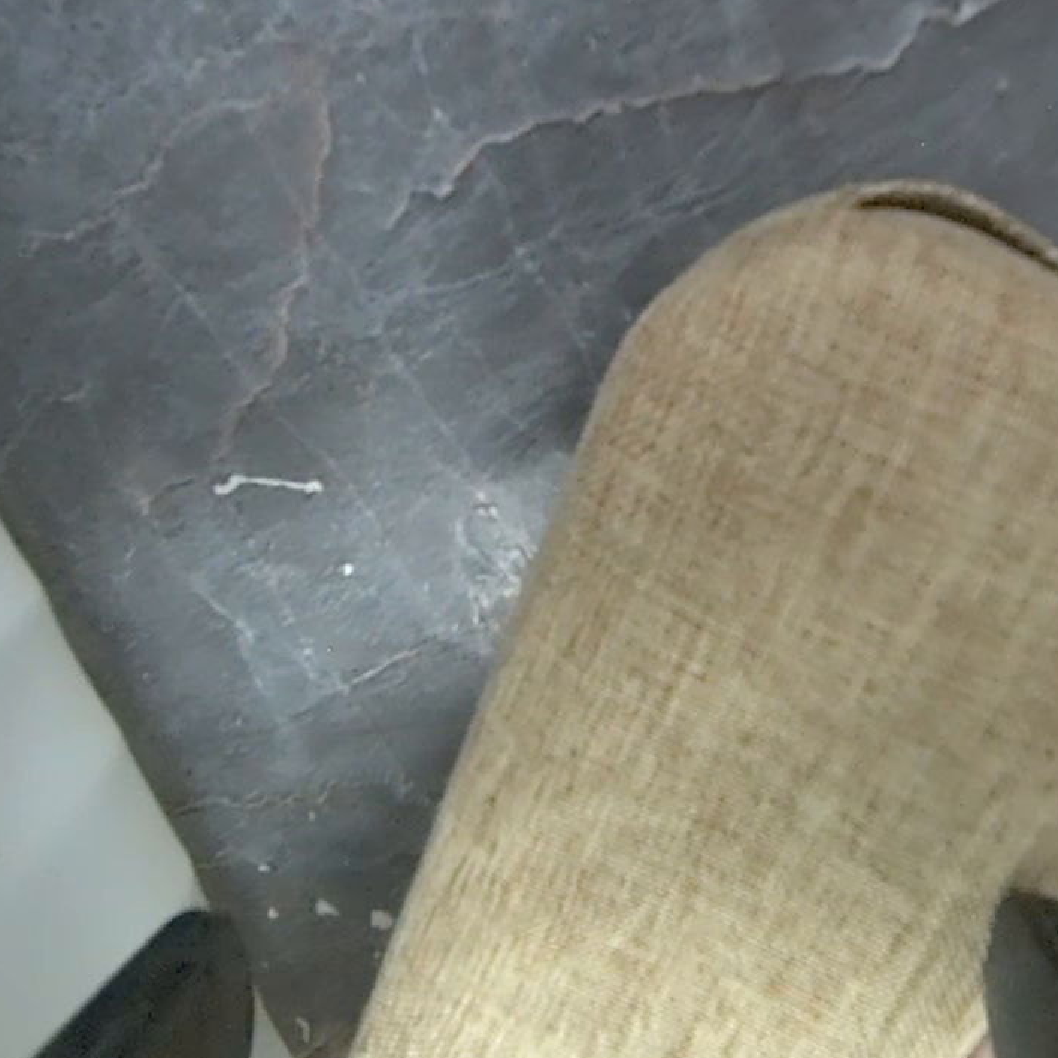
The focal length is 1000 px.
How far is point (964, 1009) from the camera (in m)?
0.10
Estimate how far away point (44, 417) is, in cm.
13.3
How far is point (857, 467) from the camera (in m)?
0.09
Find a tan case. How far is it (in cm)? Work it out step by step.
Position in the image: (815, 673)
Edges: (489, 682), (1056, 899)
Apparent size = √((1056 - 489)² + (899 - 682)²) = 607 px
Physical size ≈ 5.6 cm
Depth = focal length × physical size / apparent size = 1000 × 5.6 / 607 = 9.2 cm
